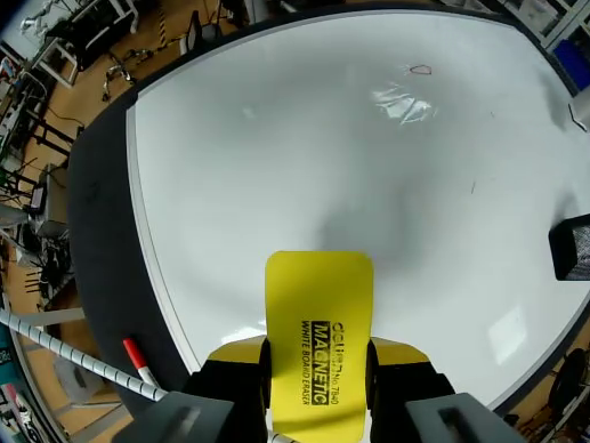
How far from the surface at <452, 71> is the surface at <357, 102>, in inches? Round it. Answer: I get 7 in.
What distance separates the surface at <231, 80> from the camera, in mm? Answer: 250 mm.
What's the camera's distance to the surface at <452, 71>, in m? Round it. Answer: The surface at <452, 71> sits about 0.23 m away.
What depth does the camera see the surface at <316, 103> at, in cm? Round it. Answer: It's about 23 cm away.
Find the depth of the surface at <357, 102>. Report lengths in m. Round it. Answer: The surface at <357, 102> sits about 0.23 m away.
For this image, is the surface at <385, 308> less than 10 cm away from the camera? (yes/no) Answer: no
